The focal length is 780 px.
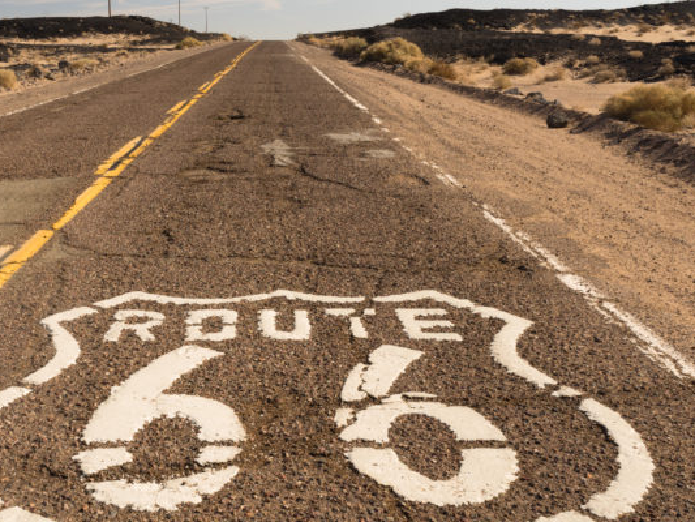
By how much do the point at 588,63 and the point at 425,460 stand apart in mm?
37353

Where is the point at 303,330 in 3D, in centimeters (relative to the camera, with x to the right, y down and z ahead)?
(-25, 39, 434)

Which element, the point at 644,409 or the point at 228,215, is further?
the point at 228,215

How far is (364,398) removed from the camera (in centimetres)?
356

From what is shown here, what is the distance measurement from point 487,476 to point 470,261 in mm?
2889

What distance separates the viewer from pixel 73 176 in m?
8.72

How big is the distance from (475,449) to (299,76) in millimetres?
25384

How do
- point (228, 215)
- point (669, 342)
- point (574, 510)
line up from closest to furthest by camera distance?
point (574, 510)
point (669, 342)
point (228, 215)

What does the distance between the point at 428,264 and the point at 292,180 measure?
324 cm

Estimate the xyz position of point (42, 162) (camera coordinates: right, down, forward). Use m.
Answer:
(-3.92, -1.27, 9.67)

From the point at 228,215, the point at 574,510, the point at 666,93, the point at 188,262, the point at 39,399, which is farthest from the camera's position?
the point at 666,93

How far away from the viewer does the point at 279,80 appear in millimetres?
25218

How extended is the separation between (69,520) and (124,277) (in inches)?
109

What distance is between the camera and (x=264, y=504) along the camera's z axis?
2759 millimetres

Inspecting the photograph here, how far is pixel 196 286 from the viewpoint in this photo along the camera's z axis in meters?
5.04

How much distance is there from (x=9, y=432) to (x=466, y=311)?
2698mm

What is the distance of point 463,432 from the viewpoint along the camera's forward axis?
331 cm

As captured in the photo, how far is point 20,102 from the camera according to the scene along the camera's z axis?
18905 mm

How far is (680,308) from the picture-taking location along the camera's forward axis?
5137 mm

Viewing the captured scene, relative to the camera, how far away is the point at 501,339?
4.31m

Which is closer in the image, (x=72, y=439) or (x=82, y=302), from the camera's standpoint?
(x=72, y=439)

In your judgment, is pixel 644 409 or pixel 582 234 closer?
pixel 644 409

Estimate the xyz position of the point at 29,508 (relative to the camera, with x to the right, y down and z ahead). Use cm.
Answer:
(-112, 87, 266)
